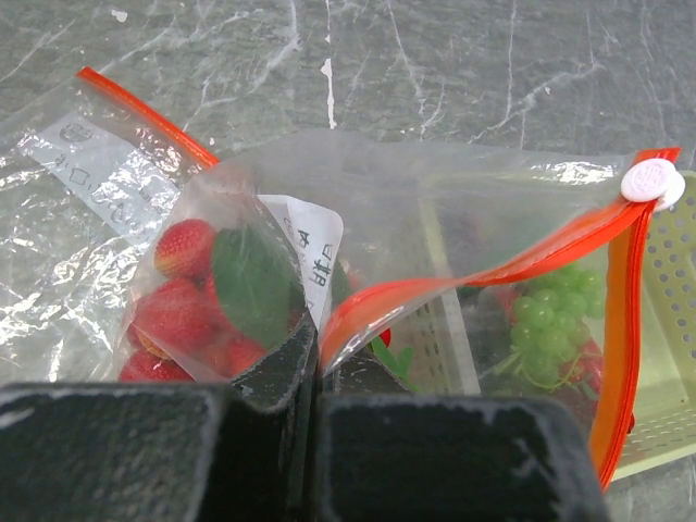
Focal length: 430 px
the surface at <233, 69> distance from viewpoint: 36cm
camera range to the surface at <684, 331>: 39cm
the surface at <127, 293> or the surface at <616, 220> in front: the surface at <616, 220>
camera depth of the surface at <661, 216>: 40cm
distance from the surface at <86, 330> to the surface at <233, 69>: 24cm
